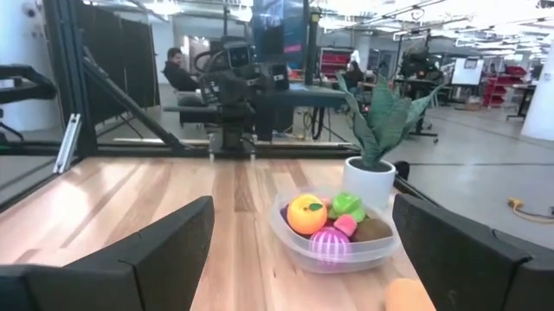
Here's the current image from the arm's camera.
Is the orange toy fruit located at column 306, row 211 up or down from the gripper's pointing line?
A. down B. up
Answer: A. down
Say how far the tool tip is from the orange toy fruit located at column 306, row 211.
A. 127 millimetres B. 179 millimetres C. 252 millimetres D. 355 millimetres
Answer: C. 252 millimetres
